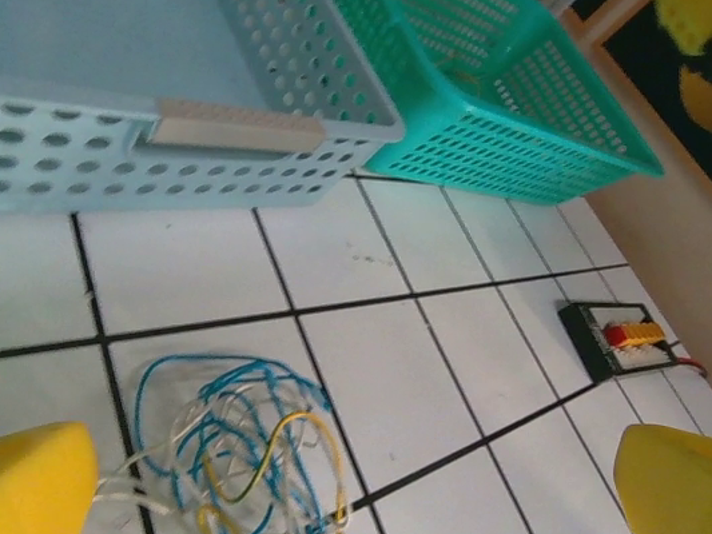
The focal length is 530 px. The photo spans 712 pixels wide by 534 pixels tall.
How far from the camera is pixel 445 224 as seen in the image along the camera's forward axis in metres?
0.427

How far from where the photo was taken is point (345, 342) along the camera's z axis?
296mm

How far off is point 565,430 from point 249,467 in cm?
24.6

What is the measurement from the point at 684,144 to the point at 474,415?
51.1cm

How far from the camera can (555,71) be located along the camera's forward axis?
595 millimetres

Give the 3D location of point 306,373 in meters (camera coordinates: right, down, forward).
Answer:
(-0.025, 0.054, 0.269)

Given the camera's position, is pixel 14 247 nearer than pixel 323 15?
Yes

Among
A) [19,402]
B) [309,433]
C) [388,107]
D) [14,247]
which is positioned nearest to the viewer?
[19,402]

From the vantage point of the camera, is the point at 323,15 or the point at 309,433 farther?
the point at 323,15

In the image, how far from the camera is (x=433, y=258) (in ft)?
1.283

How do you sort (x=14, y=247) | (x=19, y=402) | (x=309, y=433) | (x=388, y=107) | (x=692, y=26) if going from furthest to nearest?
(x=692, y=26) > (x=388, y=107) > (x=309, y=433) > (x=14, y=247) > (x=19, y=402)

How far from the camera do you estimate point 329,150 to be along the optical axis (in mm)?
275

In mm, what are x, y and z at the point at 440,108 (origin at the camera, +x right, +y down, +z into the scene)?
(52, -97, 323)

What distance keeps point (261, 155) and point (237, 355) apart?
0.097m

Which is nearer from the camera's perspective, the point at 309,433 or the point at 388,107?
the point at 309,433

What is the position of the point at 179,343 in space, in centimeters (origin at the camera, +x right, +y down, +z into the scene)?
(-7.9, 3.5, 23.6)

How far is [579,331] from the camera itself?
1.460ft

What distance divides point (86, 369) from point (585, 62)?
0.580 metres

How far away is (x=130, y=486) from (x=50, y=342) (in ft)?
0.210

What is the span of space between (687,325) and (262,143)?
24.40 inches

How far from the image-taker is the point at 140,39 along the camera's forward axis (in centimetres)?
32.4

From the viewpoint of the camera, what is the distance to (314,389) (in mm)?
265

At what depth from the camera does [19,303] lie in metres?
0.204
